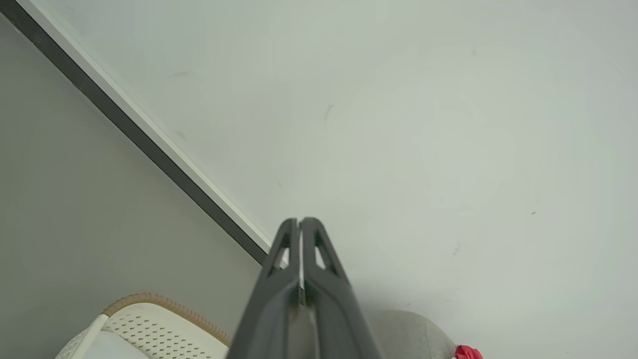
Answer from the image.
Question: Depth reading at the basket near (160, 333) in mm? Reply in plain English.
Answer: The basket near (160, 333) sits about 417 millimeters away.

Question: Straight-line distance, the basket near (160, 333) to point (575, 12) in mm? Reply in plain English.
Answer: Looks like 754 millimeters.

Question: Camera distance of point (508, 339) in mm? Reply in plain English.
Answer: It's 895 millimeters away.

Question: Which is more close to camera, point (526, 214) or point (575, 12)? Reply in plain English.
Answer: That's point (575, 12).

Question: What's the depth of point (419, 230) in this frame in mm? Reply in plain English.
Answer: Somewhere near 723 millimeters.

Question: Checking: how far is point (631, 109) from my camera right now in mm? Reply in plain English.
Answer: Around 559 millimeters.

